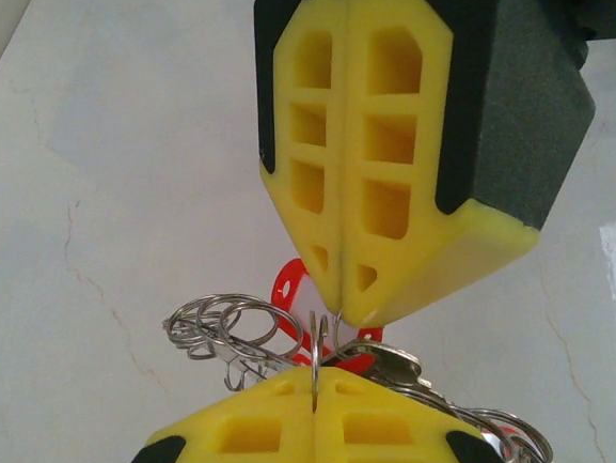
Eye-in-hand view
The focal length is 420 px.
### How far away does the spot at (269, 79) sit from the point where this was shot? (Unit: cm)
~9.0cm

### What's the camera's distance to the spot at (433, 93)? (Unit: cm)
~6.3cm

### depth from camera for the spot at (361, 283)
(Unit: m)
~0.083m

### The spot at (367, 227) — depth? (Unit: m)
~0.079m

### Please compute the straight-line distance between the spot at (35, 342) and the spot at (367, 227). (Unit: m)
~0.369m

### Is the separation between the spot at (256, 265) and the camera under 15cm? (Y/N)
N

